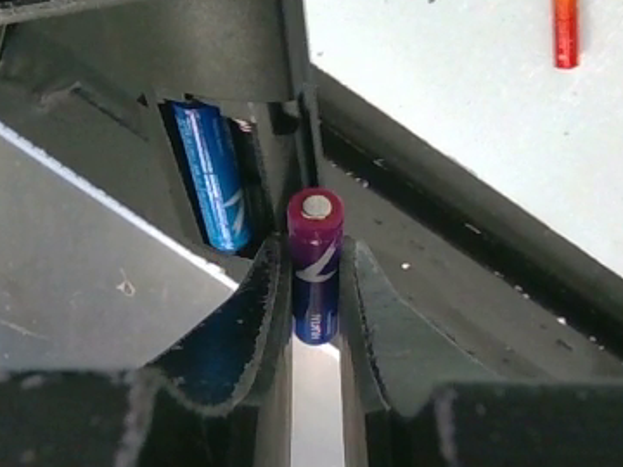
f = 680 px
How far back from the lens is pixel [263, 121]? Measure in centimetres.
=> Around 12.7 centimetres
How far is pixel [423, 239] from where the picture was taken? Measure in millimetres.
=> Around 373 millimetres
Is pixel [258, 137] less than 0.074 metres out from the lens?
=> No
